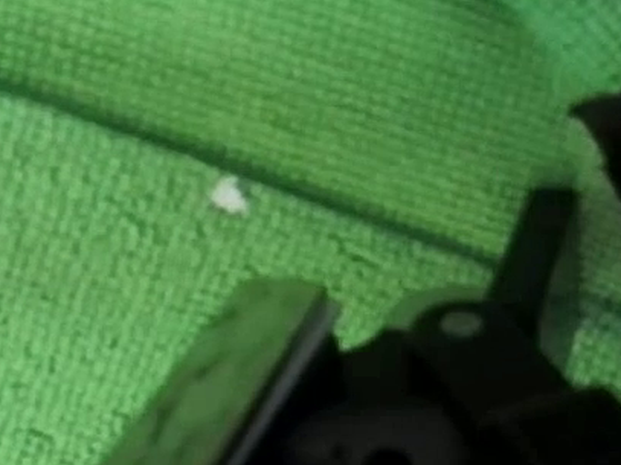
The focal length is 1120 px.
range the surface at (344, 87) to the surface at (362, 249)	2.3 cm
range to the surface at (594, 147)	14.8 cm
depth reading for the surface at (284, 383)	11.1 cm
